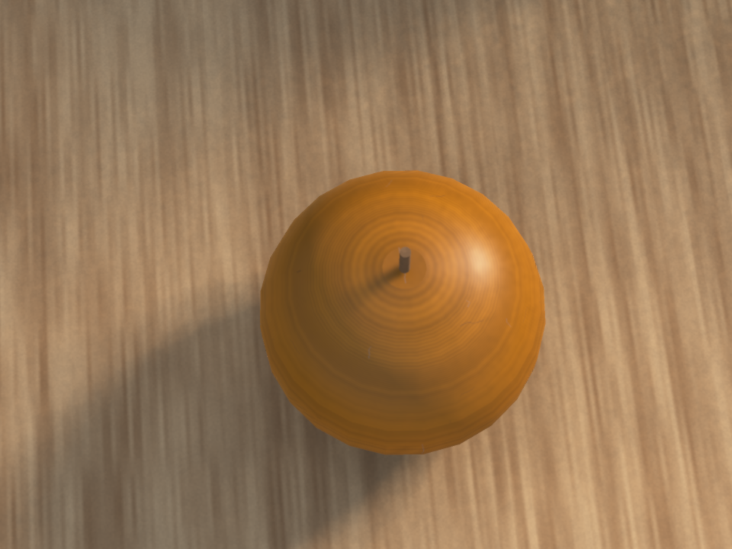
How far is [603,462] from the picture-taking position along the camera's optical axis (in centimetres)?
41.5

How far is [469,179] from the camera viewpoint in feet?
1.45

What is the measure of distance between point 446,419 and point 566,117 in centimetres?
11.3

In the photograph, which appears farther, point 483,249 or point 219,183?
point 219,183

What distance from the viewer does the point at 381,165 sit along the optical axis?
0.44 metres

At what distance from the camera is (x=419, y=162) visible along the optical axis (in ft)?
1.46

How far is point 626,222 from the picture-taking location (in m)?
0.44

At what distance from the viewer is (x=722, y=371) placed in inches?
16.67

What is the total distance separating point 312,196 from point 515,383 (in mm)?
91

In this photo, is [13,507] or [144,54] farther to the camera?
[144,54]

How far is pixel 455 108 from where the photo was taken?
44.9 cm

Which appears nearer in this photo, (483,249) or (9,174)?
(483,249)

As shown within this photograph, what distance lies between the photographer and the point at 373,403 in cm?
36.9

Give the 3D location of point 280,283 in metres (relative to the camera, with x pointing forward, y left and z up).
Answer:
(0.378, 0.020, -0.002)

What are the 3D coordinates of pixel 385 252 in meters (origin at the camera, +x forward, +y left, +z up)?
(0.367, -0.004, 0.005)

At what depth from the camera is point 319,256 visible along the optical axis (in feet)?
1.22

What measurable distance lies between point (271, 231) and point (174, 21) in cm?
6.9

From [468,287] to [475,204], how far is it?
2.4 cm

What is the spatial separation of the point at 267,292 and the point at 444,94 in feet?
0.32

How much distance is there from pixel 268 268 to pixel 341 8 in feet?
0.33

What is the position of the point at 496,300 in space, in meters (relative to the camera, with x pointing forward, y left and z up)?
(0.369, -0.029, -0.006)

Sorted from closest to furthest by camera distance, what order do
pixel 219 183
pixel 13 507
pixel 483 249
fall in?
pixel 483 249
pixel 13 507
pixel 219 183

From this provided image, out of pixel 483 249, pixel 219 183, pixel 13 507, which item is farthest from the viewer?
pixel 219 183
